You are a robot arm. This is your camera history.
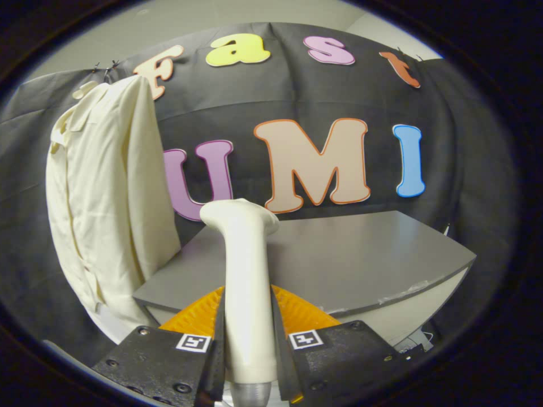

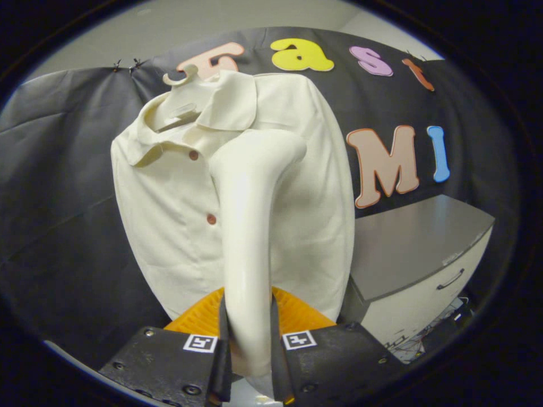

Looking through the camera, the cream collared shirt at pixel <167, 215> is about 24.6 centimeters away.
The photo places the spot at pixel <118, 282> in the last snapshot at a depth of 32.7 centimeters.
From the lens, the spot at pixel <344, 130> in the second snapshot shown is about 55.4 centimeters away.
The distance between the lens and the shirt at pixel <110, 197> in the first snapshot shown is 18.7 centimeters.
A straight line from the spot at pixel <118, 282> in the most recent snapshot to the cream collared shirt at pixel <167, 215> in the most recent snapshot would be 34.8 centimeters long.
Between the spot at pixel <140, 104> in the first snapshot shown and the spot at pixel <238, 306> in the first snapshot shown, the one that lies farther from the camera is the spot at pixel <140, 104> in the first snapshot shown.
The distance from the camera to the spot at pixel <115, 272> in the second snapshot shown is 33.0 centimeters.
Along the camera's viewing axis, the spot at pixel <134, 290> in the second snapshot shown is 35.8 centimeters out.
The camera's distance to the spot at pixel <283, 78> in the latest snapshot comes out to 22.2 centimeters.
